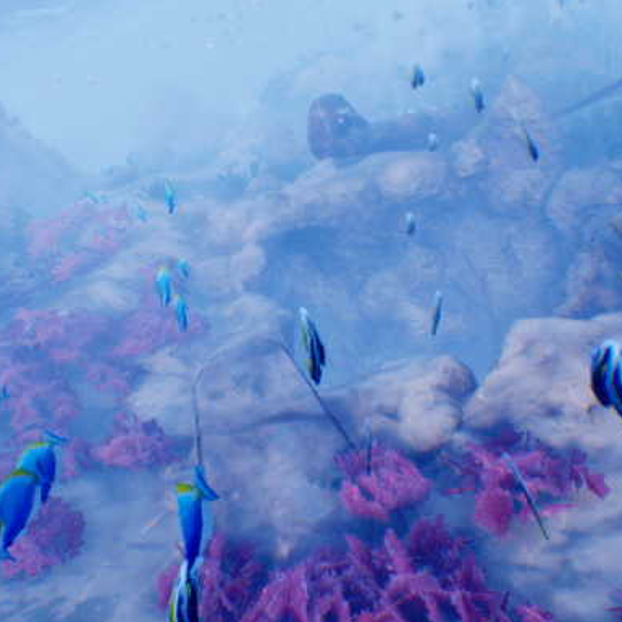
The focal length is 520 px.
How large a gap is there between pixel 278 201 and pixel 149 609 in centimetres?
1321

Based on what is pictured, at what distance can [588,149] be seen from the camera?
14.4m

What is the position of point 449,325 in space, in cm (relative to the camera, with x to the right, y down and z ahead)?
(409, 33, 1659)

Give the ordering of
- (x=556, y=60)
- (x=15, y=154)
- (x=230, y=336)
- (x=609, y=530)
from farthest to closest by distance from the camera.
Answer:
(x=15, y=154) > (x=556, y=60) > (x=230, y=336) > (x=609, y=530)

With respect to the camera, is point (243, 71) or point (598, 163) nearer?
point (598, 163)

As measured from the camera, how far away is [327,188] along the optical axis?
55.3 feet

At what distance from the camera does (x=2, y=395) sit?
5259 mm

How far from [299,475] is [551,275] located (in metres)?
9.47

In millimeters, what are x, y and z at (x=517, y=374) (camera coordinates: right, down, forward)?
(2735, 798, 7613)

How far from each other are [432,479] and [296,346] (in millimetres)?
11062

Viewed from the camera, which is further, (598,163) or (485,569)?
(598,163)

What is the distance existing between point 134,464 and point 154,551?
2359 mm

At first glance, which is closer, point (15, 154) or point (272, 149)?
point (272, 149)

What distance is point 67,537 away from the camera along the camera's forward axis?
23.8 feet

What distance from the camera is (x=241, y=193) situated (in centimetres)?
2084

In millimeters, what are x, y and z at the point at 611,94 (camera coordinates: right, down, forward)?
(8336, -6189, 15249)

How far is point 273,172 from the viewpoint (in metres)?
21.8

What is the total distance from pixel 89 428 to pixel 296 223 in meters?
9.21

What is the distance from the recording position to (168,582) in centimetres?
617

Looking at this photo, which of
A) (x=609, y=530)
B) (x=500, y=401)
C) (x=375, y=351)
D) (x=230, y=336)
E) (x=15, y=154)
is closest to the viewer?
(x=609, y=530)

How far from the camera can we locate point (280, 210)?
55.8ft

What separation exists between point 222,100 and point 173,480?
51.0m

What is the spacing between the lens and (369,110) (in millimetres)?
27944
